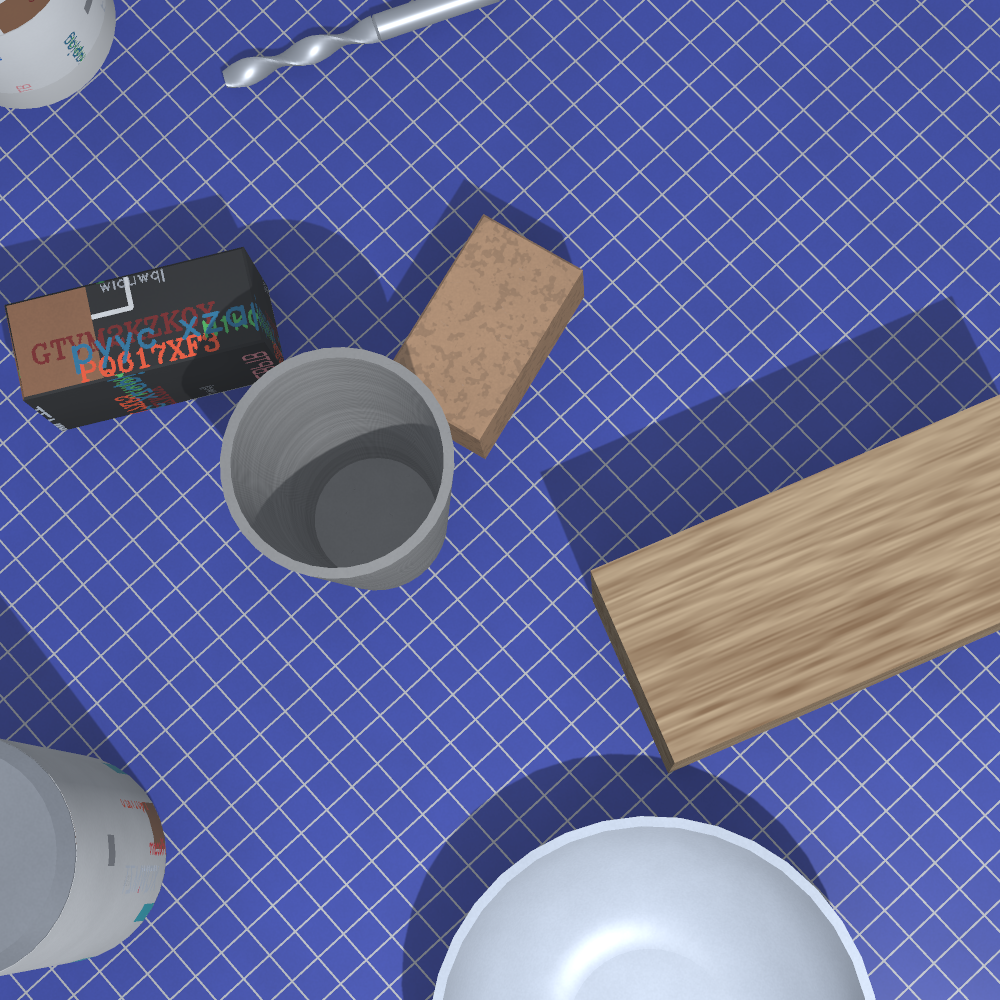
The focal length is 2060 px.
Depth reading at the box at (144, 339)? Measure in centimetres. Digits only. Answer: 64.7
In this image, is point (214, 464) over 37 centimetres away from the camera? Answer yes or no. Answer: Yes
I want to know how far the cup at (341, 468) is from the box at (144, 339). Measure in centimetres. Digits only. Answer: 7.9
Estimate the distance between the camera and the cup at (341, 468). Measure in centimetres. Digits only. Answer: 68.1
